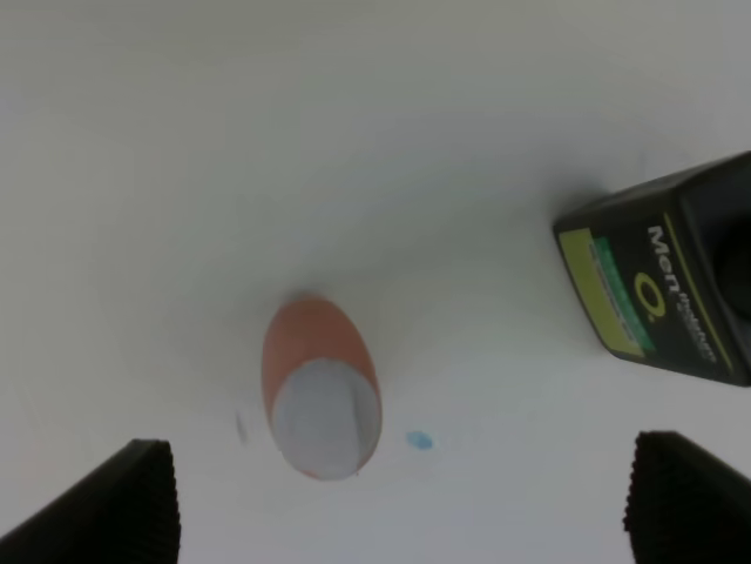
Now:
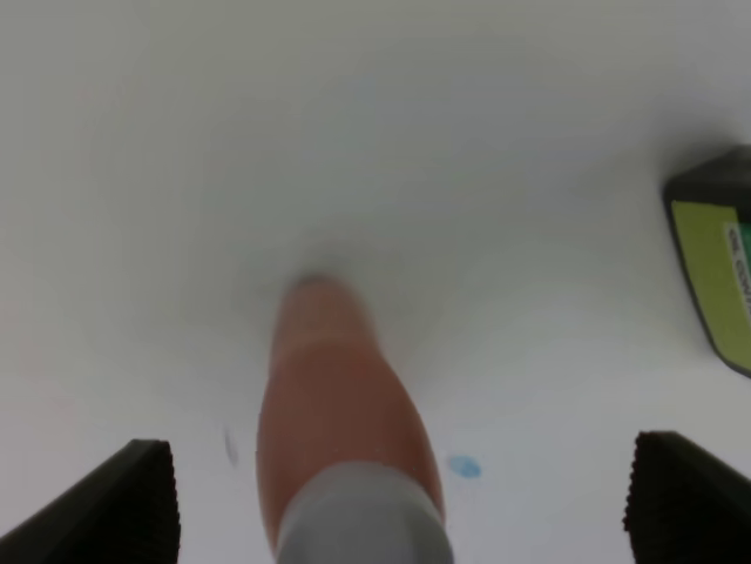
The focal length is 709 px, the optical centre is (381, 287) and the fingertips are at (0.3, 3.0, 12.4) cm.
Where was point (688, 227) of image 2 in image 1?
[568, 249]
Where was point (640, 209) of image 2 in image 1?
[538, 241]
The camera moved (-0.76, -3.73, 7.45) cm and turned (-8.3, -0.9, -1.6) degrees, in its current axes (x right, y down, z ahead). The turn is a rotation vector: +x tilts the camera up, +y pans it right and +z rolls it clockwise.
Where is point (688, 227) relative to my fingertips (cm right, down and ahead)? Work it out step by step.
In image 1: (568, 249)
Lens distortion: small
Corrected for the turn = (568, 249) rotated by (8.3, 0.9, 1.6) degrees = (586, 150)
Disparity in x = 586 - 688 = -102 px
Pixels from centre = 586 - 381 = 205 px
Depth = (focal length · move right - pixels from centre · move ahead) / disparity = (709 · (-0.76) - 205 · 7.45) / (-102) = (-538.84 - 1527.25) / (-102) = -2066.09 / (-102) = 20.3 cm
Right of the camera = (x - centre x) · depth / focal length = (688 - 381) · 20.3 / 709 = 8.8 cm
Down from the camera = (y - centre y) · depth / focal length = (227 - 287) · 20.3 / 709 = -1.7 cm
From the fingertips = (right, down, depth) - fingertips = (8.8, -1.7, 20.3) - (0.3, 3.0, 12.4) = (8.5, -4.7, 7.9) cm
Between the fingers? no
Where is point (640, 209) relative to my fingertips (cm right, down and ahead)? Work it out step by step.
In image 1: (538, 241)
Lens distortion: small
Corrected for the turn = (538, 241) rotated by (8.3, 0.9, 1.6) degrees = (556, 141)
Disparity in x = 556 - 640 = -84 px
Pixels from centre = 556 - 381 = 175 px
Depth = (focal length · move right - pixels from centre · move ahead) / disparity = (709 · (-0.76) - 175 · 7.45) / (-84) = (-538.84 - 1303.75) / (-84) = -1842.59 / (-84) = 21.9 cm
Right of the camera = (x - centre x) · depth / focal length = (640 - 381) · 21.9 / 709 = 8.0 cm
Down from the camera = (y - centre y) · depth / focal length = (209 - 287) · 21.9 / 709 = -2.4 cm
From the fingertips = (right, down, depth) - fingertips = (8.0, -2.4, 21.9) - (0.3, 3.0, 12.4) = (7.7, -5.4, 9.5) cm
Between the fingers? no
